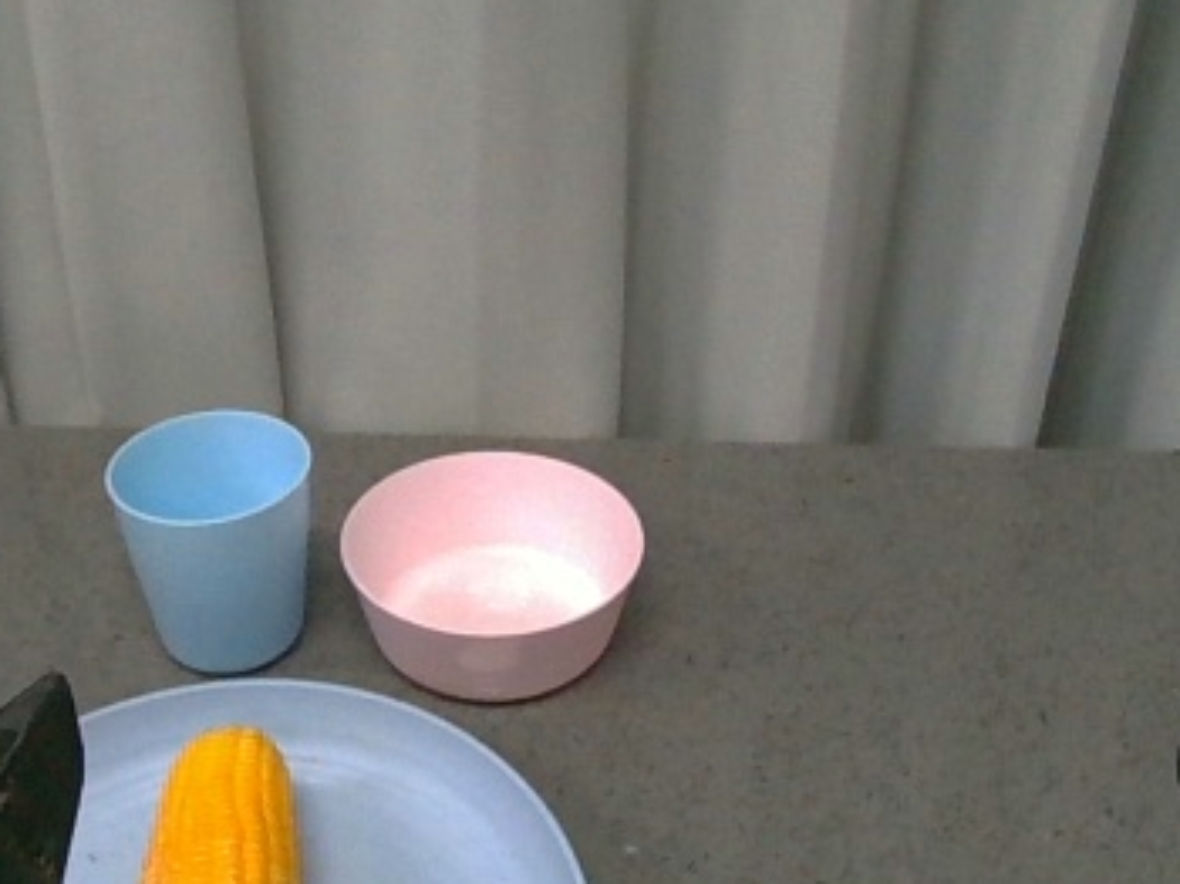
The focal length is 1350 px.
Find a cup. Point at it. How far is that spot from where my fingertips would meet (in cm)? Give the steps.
Where the fingertips would meet: pixel (599, 709), depth ≈ 10.0 cm
Cup: pixel (210, 490), depth ≈ 54.6 cm
Ahead = object depth - fingertip depth = 54.6 - 10.0 = 44.6 cm
Right of the fingertips ≈ -12.3 cm
Down from the fingertips ≈ 1.1 cm
Distance = √(ahead² + right² + down²) = √(44.6² + (-12.3)² + 1.1²) = 46.3 cm
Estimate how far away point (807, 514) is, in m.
0.62
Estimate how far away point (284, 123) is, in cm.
60.5
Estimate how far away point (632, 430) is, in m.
0.70
